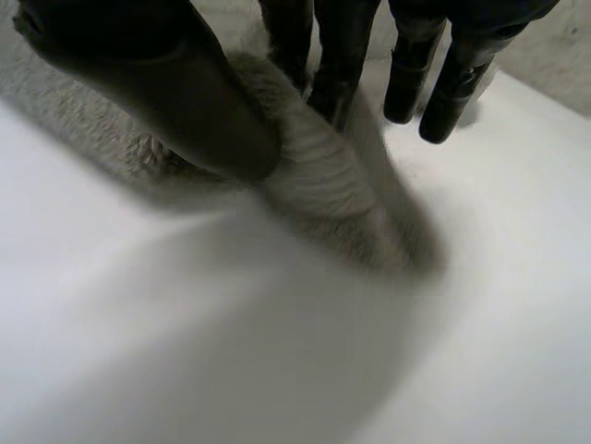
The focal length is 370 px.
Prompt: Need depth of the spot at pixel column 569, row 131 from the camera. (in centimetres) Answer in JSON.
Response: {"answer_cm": 40.5}

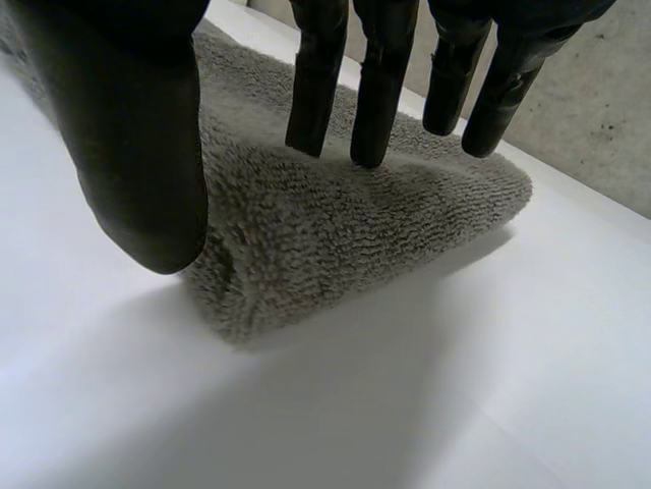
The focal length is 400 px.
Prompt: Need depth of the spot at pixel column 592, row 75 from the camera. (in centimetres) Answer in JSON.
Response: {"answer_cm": 53.2}

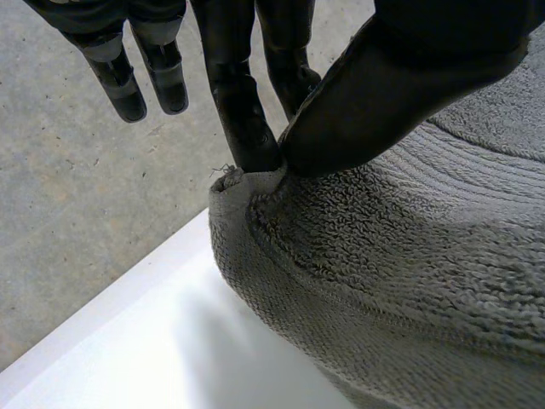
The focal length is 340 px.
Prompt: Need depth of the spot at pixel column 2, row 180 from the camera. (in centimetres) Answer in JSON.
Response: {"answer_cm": 42.4}

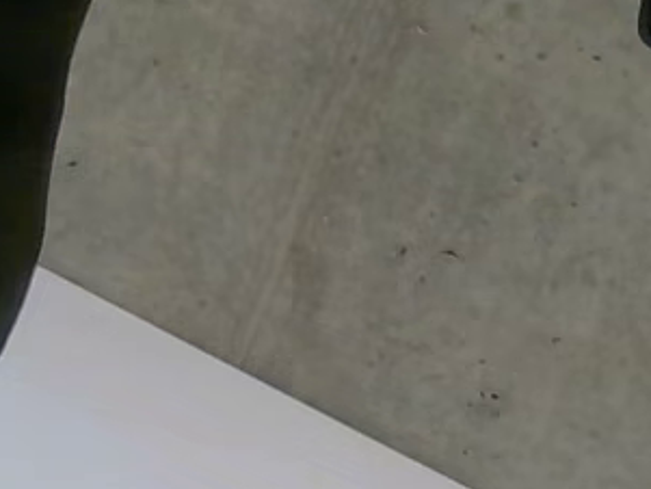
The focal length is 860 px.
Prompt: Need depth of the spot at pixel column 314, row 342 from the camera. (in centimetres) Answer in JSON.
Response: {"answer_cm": 71.4}

